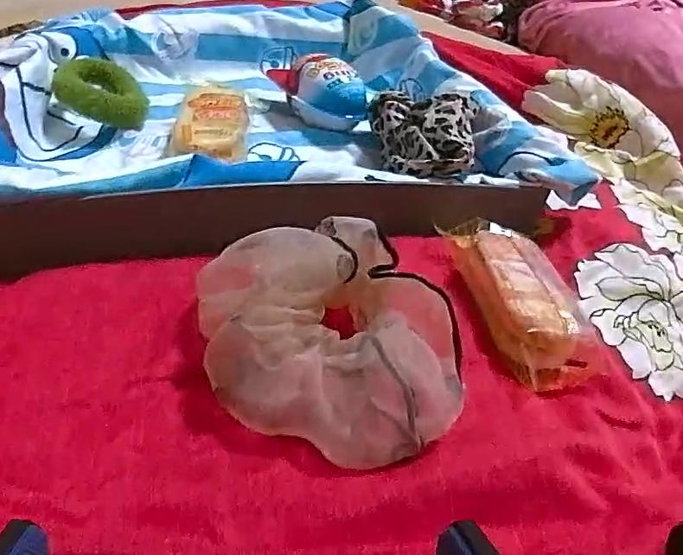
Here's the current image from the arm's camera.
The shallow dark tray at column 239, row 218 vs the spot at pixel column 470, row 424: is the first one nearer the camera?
no
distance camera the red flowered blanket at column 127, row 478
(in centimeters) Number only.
13.8
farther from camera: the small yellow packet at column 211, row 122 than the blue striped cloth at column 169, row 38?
no
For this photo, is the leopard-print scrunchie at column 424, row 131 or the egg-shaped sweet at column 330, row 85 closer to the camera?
leopard-print scrunchie
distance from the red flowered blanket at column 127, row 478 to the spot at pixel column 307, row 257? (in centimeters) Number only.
8.8
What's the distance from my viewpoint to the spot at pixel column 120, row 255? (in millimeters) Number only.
223
